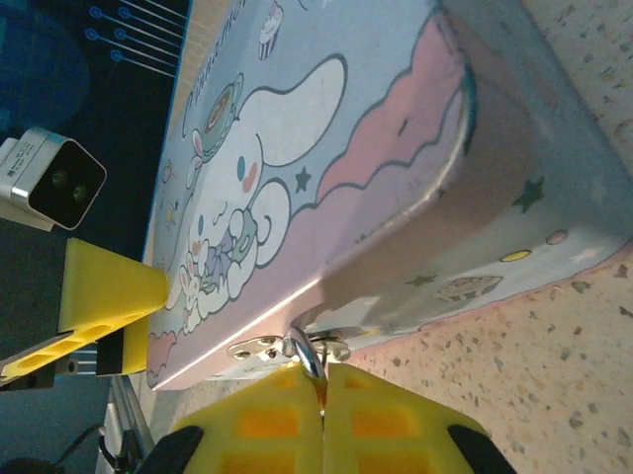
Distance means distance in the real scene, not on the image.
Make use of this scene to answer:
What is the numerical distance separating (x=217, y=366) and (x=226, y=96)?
0.090 m

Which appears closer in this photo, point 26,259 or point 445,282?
point 445,282

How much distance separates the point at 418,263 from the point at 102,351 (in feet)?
0.724

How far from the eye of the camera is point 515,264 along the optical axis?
84 millimetres

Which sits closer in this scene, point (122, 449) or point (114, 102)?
point (122, 449)

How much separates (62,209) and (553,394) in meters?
0.240

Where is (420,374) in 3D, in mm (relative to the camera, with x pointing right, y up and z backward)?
(37, -48, -139)

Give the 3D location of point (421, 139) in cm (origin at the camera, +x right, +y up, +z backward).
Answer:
(1.5, 1.5, -5.5)

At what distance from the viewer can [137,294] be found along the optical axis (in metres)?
0.152

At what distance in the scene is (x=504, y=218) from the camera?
6.4 cm

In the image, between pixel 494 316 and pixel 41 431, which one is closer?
pixel 494 316

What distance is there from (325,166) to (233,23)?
94 mm

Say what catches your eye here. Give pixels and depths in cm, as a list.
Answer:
- padlock (305,353): 8.6 cm
- hasp (267,347): 10.9 cm

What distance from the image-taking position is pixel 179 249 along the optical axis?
0.152 m

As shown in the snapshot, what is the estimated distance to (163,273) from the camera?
0.165 metres

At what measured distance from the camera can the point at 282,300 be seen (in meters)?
0.080

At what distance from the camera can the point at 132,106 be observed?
0.670 metres

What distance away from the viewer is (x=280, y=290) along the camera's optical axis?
0.081m
